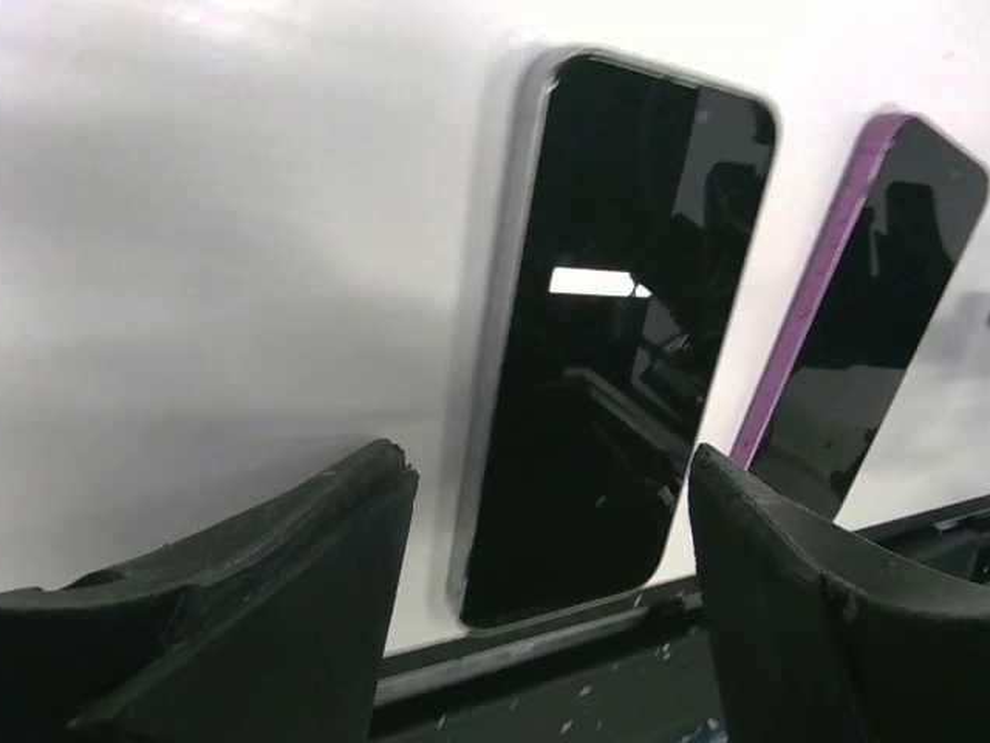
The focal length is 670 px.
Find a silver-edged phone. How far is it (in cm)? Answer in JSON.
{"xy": [614, 333], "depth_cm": 16.3}
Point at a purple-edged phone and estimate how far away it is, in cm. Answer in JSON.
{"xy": [870, 310], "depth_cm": 22.0}
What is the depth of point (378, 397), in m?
0.143
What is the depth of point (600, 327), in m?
0.160
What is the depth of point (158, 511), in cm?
12.7
